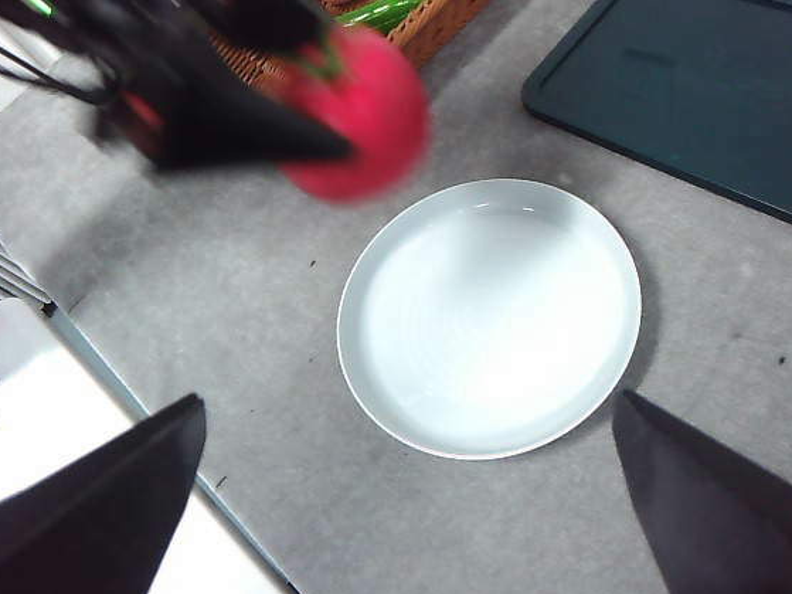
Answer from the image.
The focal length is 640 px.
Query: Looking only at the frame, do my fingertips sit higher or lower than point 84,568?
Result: higher
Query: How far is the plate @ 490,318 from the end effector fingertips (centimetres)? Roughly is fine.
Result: 28 centimetres
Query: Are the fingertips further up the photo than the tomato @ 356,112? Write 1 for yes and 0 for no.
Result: 0
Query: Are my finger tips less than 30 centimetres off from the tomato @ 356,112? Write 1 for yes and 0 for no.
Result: 1
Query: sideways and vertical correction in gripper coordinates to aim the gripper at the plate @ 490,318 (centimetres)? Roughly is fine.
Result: 5 centimetres right / 11 centimetres down
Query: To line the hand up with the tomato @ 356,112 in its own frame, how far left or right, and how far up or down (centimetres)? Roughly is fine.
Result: 2 centimetres left / 3 centimetres up
